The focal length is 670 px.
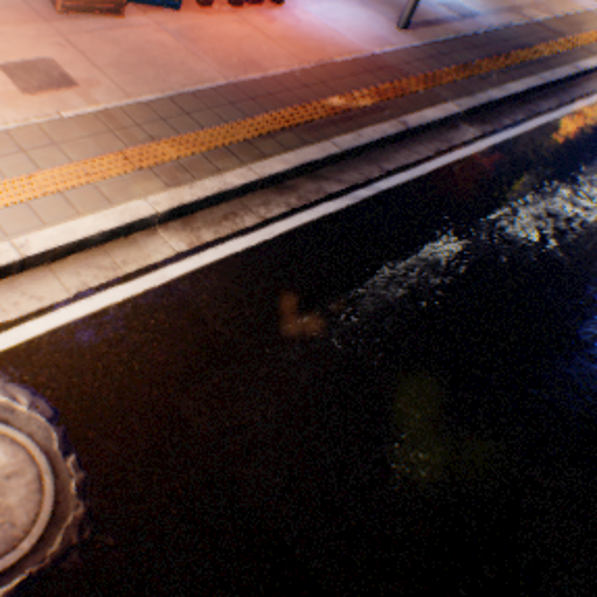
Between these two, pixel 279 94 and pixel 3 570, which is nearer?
pixel 3 570

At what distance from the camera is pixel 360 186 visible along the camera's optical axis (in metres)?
7.88

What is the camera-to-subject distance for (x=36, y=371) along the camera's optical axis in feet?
15.5

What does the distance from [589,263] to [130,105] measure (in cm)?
563

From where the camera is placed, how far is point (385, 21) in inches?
449

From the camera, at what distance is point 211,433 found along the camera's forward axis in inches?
193

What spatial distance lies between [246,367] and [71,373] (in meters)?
1.39

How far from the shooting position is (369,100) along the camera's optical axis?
904 centimetres

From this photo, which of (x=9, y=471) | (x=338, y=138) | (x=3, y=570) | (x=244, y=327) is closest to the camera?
(x=3, y=570)

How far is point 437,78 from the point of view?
10309mm

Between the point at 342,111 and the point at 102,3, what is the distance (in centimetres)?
346

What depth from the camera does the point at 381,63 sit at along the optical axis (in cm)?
1007

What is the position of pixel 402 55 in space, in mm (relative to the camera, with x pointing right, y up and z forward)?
(1603, 3875, 10549)

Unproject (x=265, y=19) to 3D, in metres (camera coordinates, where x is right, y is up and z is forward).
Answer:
(-0.53, 4.30, 9.93)

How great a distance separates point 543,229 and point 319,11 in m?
5.26

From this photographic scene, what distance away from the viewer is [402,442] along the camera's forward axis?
17.9ft

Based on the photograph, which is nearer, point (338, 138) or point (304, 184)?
point (304, 184)

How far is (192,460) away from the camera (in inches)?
185

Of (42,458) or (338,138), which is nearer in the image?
(42,458)

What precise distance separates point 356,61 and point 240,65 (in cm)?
208

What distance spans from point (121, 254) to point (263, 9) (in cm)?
616

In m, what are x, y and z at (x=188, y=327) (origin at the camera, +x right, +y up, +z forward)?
(-0.94, -0.23, 5.50)

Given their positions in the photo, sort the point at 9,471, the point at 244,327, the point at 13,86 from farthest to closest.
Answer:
the point at 13,86
the point at 244,327
the point at 9,471
